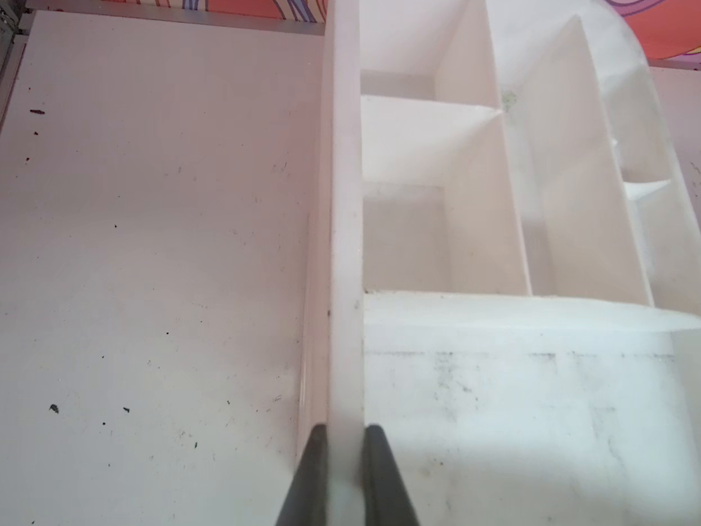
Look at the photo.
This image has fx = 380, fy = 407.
Before approaching the white organizer at (342, 195), how far must I move horizontally and vertically to be lined up? Reply in plain English.
0 inches left and 2 inches up in the end effector's frame.
